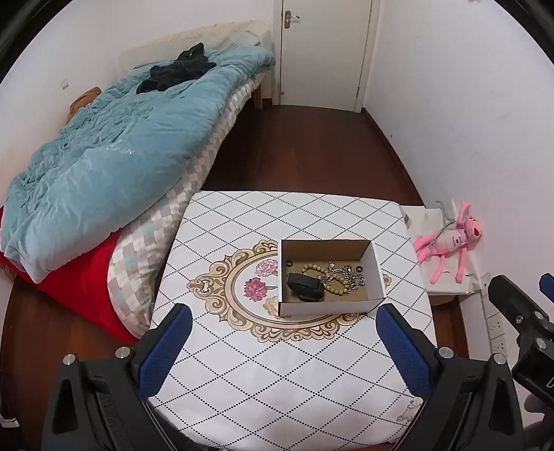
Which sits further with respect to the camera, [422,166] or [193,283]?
[422,166]

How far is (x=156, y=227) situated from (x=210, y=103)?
20.49 inches

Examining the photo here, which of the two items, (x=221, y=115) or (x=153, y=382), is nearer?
(x=153, y=382)

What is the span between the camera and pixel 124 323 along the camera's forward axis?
1.288ft

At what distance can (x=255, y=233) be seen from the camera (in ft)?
1.594

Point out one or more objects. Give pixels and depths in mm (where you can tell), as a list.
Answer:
- open cardboard box (328, 309): 348 mm
- silver chain (348, 276)
- dark case (304, 286): 358 mm
- bead bracelet (320, 269)

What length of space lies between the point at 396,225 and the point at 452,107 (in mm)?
831

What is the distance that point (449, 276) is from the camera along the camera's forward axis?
670 mm

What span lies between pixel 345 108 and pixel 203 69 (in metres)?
1.518

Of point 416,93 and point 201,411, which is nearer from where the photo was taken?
point 201,411

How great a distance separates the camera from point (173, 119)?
55.9cm

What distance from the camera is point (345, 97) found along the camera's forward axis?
76.24 inches

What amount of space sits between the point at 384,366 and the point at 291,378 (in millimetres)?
169

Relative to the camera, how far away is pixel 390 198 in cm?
123.7

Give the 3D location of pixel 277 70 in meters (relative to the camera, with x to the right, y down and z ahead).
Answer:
(-0.008, -1.479, 1.769)

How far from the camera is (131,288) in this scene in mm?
385

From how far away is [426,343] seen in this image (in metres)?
0.066

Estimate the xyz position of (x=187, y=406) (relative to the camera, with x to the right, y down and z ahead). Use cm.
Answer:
(-15.3, 29.5, 25.8)
